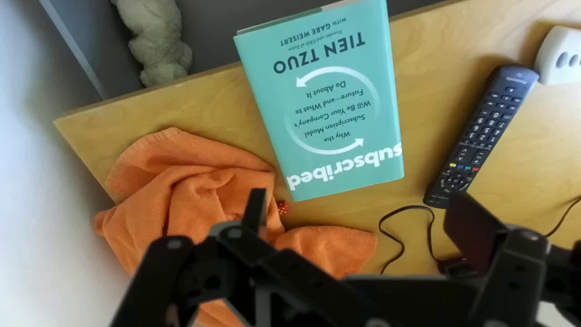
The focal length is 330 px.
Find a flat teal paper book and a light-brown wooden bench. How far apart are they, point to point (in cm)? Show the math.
Flat teal paper book: at (327, 102), depth ≈ 39.4 cm
Light-brown wooden bench: at (535, 154), depth ≈ 46.9 cm
Difference across the image ≈ 30.7 cm
Depth difference = 46.9 - 39.4 = 7.5 cm
Distance = √(difference across the image² + depth difference²) = √(30.7² + 7.5²) = 31.6 cm
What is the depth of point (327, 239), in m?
0.522
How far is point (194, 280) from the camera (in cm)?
11.1
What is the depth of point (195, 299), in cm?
11.3
